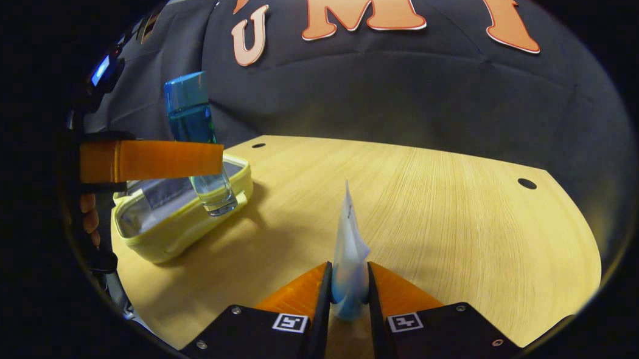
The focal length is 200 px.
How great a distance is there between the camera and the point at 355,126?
22.10 inches

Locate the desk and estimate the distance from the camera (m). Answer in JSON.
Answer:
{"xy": [441, 212], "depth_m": 0.262}

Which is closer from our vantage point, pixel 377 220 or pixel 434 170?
pixel 377 220

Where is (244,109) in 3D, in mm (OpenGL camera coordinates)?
(-325, 331, -740)

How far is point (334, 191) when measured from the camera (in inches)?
14.10

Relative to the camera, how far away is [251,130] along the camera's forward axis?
2.621ft

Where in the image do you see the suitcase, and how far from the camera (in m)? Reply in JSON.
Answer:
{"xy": [182, 212], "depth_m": 0.216}

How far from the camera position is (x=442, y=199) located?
0.289m

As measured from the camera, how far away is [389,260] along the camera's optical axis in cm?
20.6

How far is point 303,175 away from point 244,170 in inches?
5.96

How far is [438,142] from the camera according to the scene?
45.0 centimetres

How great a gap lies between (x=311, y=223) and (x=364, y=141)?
0.390 meters

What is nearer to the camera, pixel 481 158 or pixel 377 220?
pixel 377 220

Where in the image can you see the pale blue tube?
(349, 260)

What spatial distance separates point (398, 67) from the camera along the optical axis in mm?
383

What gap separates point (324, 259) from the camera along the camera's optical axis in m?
0.218

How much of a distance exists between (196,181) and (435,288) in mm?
285

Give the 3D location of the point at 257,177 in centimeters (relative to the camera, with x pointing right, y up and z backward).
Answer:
(-15.2, 0.7, -46.2)

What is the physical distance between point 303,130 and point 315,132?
49 millimetres

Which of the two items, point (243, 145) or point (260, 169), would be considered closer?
point (260, 169)
